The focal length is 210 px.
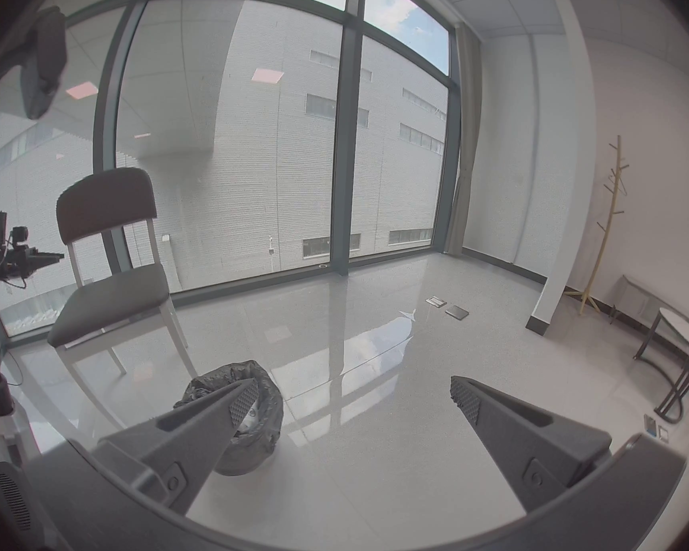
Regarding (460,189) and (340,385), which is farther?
(460,189)

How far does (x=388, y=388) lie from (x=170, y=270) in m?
1.37

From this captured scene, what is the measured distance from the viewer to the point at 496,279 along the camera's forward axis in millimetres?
1737

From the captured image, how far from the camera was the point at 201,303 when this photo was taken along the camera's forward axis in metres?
1.13

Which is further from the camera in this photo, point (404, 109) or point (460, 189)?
point (460, 189)

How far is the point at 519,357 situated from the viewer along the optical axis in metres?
0.80

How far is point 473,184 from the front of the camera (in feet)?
6.84

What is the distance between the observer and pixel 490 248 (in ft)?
7.01

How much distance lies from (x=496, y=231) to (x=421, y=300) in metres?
1.60

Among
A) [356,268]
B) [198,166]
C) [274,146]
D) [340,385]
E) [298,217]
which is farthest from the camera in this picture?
[356,268]

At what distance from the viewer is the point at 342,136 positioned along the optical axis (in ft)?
4.25

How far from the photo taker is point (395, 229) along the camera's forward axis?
2031 mm

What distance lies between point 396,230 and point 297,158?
1188mm

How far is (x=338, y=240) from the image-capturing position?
158.4 centimetres

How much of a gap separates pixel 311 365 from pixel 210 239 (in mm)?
979

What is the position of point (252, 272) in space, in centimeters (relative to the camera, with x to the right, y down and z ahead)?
(-64.4, -2.0, 138.3)

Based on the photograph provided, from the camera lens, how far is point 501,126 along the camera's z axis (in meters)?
1.62

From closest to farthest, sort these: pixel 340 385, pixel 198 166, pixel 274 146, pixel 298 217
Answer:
pixel 340 385 → pixel 198 166 → pixel 274 146 → pixel 298 217

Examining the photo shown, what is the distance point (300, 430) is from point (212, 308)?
898 millimetres

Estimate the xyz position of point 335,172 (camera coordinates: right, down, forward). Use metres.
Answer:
(-0.069, -0.762, 1.437)

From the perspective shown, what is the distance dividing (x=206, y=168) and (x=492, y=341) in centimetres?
189.8

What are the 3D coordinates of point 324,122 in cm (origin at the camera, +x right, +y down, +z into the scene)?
(-15.4, -109.6, 128.4)
